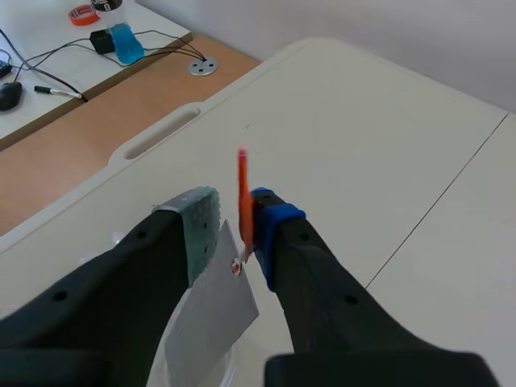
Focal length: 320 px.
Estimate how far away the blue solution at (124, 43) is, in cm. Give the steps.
True span: about 5.7 cm
Opposite edges: (115, 48), (135, 38)
Apparent span = sqrt((135 - 115)^2 + (48 - 38)^2) = 22 px
Depth = focal length * true span / apparent span = 320 * 5.7 / 22 = 82.9 cm
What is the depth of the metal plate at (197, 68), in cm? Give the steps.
True span: about 7.7 cm
Opposite edges: (188, 69), (218, 64)
Apparent span = sqrt((218 - 188)^2 + (69 - 64)^2) = 30 px
Depth = focal length * true span / apparent span = 320 * 7.7 / 30 = 82.1 cm
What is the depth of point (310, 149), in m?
0.329
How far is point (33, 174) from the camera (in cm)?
63.7
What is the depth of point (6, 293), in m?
0.263
